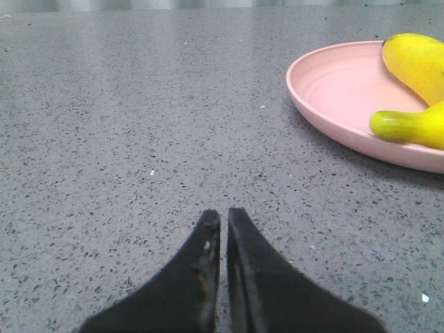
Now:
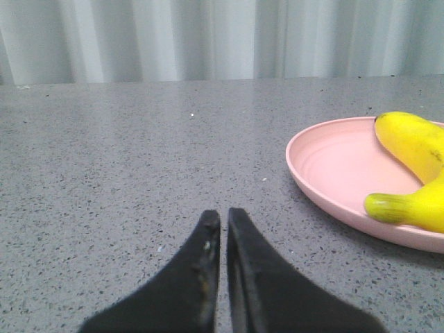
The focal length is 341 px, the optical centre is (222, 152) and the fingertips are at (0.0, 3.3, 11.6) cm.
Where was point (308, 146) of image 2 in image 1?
[311, 71]
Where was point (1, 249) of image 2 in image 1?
out of view
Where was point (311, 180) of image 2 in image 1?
[313, 102]
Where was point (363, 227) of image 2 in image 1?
[366, 149]
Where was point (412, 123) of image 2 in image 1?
[423, 44]
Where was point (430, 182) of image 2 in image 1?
[437, 102]
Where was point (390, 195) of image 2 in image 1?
[399, 113]
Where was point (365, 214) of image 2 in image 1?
[371, 133]
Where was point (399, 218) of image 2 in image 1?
[407, 136]
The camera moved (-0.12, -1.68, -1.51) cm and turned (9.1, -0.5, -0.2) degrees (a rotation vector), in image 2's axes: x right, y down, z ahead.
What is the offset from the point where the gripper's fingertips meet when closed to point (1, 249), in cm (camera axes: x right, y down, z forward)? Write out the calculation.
Same point in image 1: out of view, so can't triangulate
Estimated depth ~ 23.2 cm
Right of the camera ~ -14.9 cm
Down from the camera ~ 6.5 cm
Offset = (right, down, depth) - fingertips = (-14.9, 6.5, 23.2) - (0.0, 3.3, 11.6) = (-14.9, 3.2, 11.6) cm
Between the fingers? no
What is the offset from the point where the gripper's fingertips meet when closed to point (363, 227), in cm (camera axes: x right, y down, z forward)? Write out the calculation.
Same point in image 1: (366, 149)
Lens distortion: small
Without the rotation = (366, 149) rotated by (-9.1, 0.5, 0.2) degrees = (371, 204)
Parallax in y = 204 - 227 = -23 px
Pixels from centre = 204 - 152 = 52 px
Depth = (focal length * move down - pixels from centre * move ahead) / parallax = (341 * (-1.68) - 52 * (-1.51)) / (-23) = (-572.88 - (-78.52)) / (-23) = -494.36 / (-23) = 21.5 cm
Right of the camera ~ 8.8 cm
Down from the camera ~ 4.6 cm
Offset = (right, down, depth) - fingertips = (8.8, 4.6, 21.5) - (0.0, 3.3, 11.6) = (8.8, 1.3, 9.9) cm
Between the fingers? no
